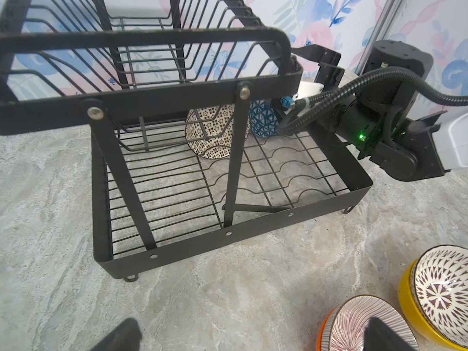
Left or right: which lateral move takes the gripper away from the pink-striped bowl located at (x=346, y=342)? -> left
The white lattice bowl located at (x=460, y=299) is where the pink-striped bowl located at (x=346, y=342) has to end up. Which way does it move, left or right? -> right
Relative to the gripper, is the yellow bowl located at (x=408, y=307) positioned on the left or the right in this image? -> right
